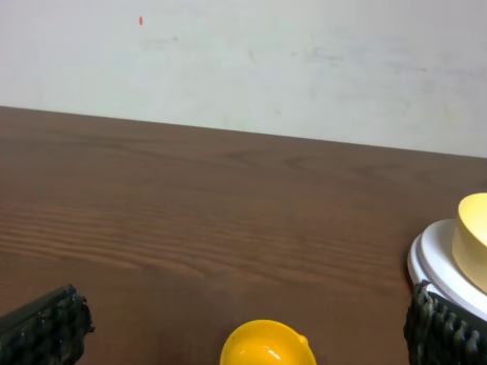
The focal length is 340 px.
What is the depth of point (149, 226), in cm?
36.8
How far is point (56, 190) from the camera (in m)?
0.406
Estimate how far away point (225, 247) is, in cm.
34.9
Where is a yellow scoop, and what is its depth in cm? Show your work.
Location: (265, 348)
Edge pixels: (223, 349), (309, 349)
Size in the image = 309 - 223 = 86 px
Physical size ≈ 5.8 cm
Distance from the camera = focal length × physical size / size in the image = 340 × 5.8 / 86 = 22.9 cm
